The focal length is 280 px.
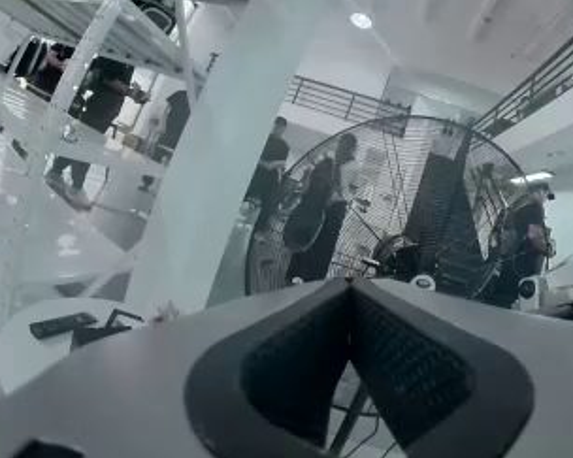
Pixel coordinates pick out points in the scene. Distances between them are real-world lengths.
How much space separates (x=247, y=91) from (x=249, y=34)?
231 millimetres

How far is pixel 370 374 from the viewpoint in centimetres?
11.0

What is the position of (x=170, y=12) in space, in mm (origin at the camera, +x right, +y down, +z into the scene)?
(-500, -796, 885)

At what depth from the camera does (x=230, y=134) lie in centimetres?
92.9

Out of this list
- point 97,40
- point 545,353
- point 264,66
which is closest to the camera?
point 545,353

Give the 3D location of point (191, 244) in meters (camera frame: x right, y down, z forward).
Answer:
(-0.319, 0.058, 0.994)

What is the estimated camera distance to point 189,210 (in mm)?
984

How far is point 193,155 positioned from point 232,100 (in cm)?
23.3

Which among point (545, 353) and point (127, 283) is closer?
point (545, 353)

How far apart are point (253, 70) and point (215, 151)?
31.3cm

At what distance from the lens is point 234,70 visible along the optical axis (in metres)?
0.908

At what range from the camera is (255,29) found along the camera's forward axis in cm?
87.6

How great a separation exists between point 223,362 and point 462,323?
0.067 meters

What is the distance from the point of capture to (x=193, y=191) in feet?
3.201

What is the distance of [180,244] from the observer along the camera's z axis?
3.293 ft

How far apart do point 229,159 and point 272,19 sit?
1.781 feet

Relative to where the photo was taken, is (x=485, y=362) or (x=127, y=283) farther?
(x=127, y=283)

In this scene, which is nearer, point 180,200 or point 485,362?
point 485,362

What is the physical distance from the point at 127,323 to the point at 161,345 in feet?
2.645

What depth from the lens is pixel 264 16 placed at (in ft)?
2.833

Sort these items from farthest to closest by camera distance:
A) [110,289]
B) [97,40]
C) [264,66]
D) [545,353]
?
[110,289]
[264,66]
[97,40]
[545,353]

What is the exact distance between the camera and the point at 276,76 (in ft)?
2.982

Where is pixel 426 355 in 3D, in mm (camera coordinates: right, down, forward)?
(39, 39, 79)
